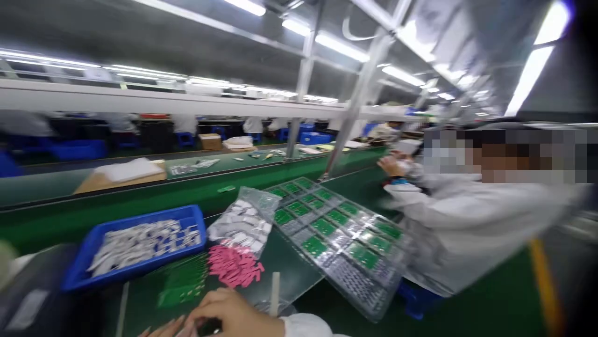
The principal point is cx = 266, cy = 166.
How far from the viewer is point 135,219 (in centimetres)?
41.4

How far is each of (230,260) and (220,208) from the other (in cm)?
27.1

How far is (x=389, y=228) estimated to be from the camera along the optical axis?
527 mm

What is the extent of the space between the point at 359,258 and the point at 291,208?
274 millimetres

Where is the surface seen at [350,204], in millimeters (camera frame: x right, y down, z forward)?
(366, 222, 638)

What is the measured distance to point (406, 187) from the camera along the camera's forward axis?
643mm

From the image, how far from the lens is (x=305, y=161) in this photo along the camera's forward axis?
4.020ft

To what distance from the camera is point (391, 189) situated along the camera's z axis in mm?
653

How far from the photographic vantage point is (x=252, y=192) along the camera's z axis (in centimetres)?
61.4

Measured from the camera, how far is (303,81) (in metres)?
0.803

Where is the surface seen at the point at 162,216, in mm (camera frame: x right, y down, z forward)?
(-326, 206, 452)

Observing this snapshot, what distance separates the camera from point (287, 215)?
55.2cm

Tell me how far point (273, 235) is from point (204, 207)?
0.313 meters

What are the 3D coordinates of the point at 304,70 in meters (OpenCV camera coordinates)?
(0.200, -0.667, 0.764)

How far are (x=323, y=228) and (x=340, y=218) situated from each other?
0.361 ft

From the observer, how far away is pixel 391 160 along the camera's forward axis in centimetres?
71.7
